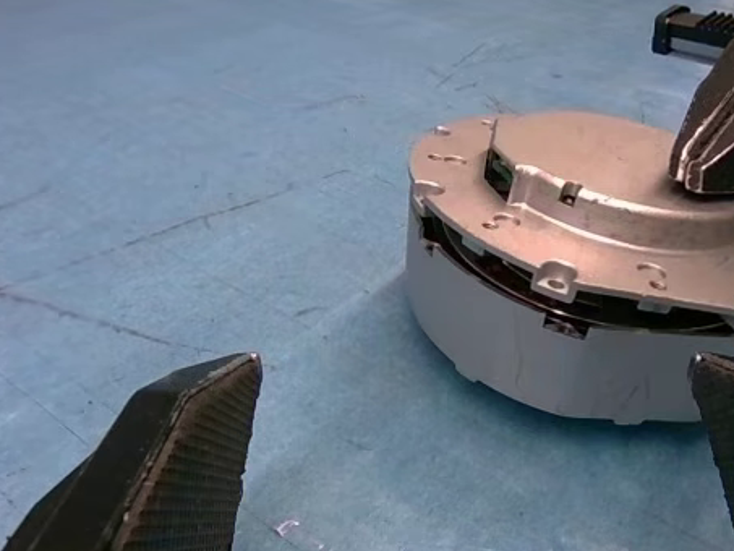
distance camera the motor housing at [543, 345]
Measure in millimetres. Maybe 115mm.
Give me the depth of point [321, 410]. Measure in millimetres. The depth is 134mm.
is point [671, 226] closer than 70mm to the camera no
quick q: point [12, 433] under 300mm from the cam? yes
From where this photo was taken, how far away is point [289, 415], in millimetres? That's 133mm.
depth of point [67, 363]
Measure in millimetres. That's 144mm.
What is the depth value of point [507, 91], in millimetres? 291mm, roughly.
